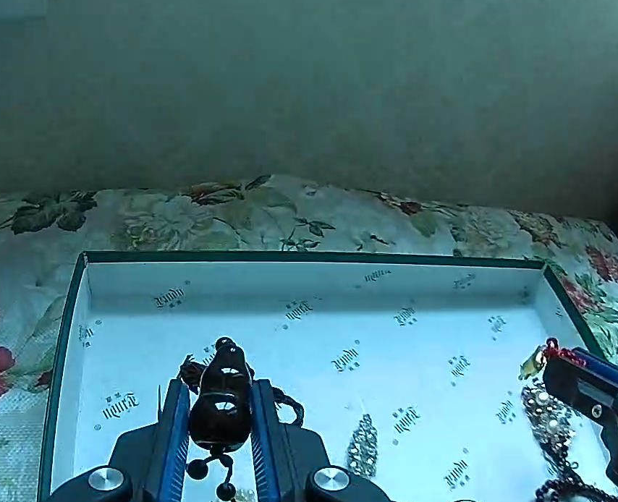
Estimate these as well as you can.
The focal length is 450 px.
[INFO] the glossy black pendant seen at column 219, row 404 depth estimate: 0.110 m
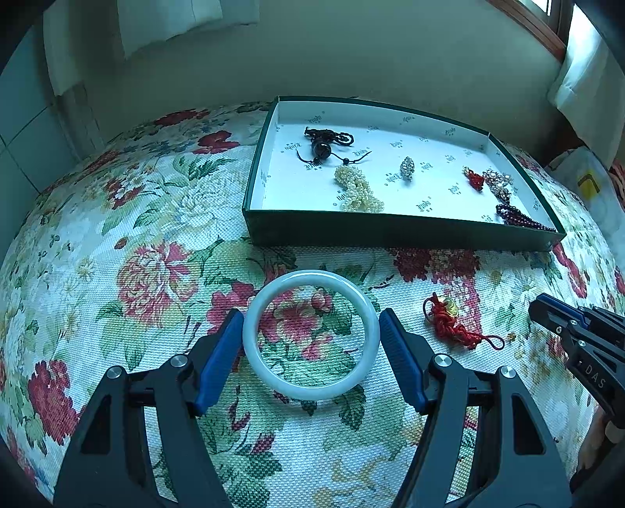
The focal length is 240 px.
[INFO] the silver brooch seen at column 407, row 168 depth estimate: 0.218 m
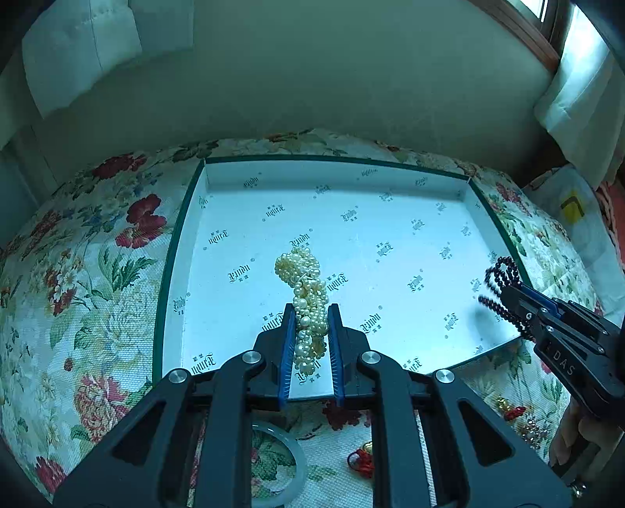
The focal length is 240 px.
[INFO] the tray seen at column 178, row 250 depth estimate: 0.162 m
